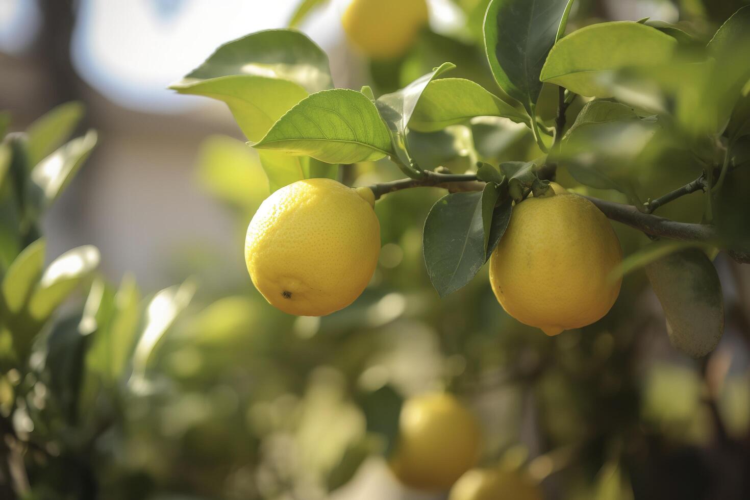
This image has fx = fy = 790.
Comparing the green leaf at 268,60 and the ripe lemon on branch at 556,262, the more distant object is the green leaf.
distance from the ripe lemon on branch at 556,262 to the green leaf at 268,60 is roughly 8.0 inches
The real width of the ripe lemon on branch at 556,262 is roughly 2.7 inches.
